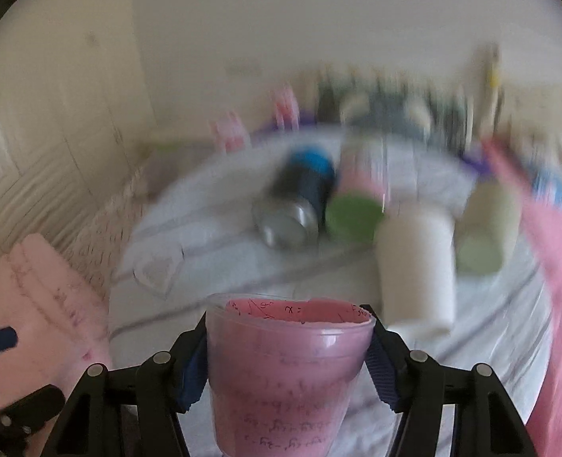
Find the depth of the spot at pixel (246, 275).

22.4 cm

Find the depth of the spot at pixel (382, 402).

12.9 cm

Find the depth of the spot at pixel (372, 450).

10.3 cm

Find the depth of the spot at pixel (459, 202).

28.7 cm

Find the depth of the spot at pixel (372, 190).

21.2 cm

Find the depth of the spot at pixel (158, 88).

151.7 cm

